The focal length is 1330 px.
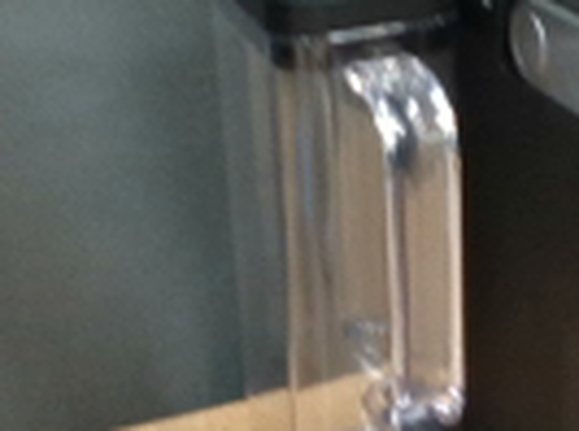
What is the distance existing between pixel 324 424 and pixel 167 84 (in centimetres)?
22.7

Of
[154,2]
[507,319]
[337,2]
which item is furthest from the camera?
[154,2]

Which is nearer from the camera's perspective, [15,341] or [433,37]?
[433,37]

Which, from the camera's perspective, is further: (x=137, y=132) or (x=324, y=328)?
(x=137, y=132)

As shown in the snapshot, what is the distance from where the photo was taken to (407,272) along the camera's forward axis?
1.620ft

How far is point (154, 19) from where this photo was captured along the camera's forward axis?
689 millimetres

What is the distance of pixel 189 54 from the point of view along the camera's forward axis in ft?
2.302

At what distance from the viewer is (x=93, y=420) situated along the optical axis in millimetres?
778

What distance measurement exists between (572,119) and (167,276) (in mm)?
353

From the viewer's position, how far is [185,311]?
76.5cm

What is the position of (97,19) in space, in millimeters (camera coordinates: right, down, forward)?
(-97, -100, 681)

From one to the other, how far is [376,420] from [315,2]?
0.175 meters

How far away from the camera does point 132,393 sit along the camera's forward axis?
778 millimetres

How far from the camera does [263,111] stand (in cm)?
51.9

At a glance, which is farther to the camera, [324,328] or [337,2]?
[324,328]

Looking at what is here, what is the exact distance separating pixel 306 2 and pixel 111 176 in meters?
0.269

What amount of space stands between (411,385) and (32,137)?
0.275m

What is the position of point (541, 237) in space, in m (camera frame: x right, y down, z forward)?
(0.092, 0.008, 0.485)

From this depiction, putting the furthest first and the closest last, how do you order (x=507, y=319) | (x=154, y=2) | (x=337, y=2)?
(x=154, y=2) → (x=507, y=319) → (x=337, y=2)

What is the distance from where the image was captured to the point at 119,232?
2.407ft

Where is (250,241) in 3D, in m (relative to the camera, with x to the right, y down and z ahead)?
(-0.017, 0.011, 0.584)

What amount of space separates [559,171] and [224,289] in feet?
1.100

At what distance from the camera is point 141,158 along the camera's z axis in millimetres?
719
